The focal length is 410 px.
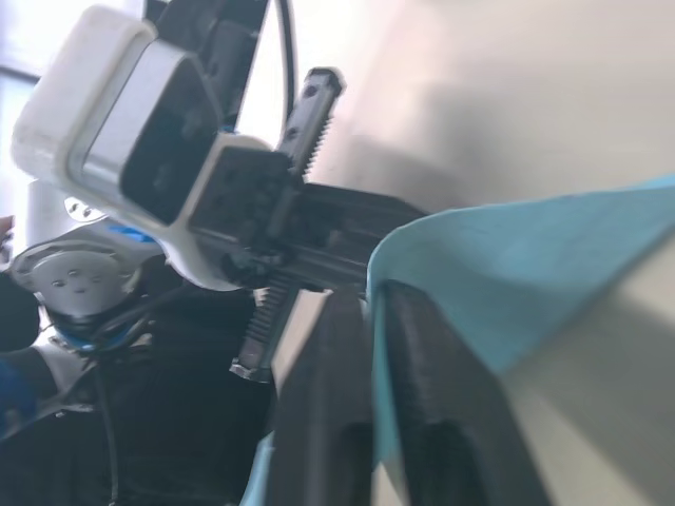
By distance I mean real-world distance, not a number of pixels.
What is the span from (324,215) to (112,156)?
69mm

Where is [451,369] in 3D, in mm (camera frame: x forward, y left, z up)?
(65, -18, -19)

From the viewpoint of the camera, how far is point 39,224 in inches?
8.18

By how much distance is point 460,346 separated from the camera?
70 millimetres

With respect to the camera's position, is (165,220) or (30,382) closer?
(165,220)

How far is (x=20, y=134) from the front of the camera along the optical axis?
93 millimetres

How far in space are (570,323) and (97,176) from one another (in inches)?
4.80

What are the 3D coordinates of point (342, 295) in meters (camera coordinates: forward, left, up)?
(0.084, -0.001, -0.009)

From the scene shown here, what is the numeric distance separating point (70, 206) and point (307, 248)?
0.146m

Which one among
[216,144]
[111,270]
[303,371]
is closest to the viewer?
[303,371]

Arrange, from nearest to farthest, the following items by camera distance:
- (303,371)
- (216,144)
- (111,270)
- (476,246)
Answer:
(303,371) < (476,246) < (216,144) < (111,270)

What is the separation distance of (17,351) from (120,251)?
0.122m

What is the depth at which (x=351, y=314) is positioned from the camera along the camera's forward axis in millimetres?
77

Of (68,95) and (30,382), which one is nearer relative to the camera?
(68,95)

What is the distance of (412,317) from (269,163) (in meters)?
0.083

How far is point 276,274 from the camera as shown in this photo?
0.496 ft

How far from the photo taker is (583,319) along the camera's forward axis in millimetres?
102

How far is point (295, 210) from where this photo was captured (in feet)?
0.463

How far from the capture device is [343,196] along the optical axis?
14.4 cm

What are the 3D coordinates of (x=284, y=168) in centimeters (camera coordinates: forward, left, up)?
(13.8, 1.8, 2.7)

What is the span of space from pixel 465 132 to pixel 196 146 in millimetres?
109

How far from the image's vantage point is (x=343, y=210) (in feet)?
0.468

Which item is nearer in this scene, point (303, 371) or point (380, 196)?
point (303, 371)
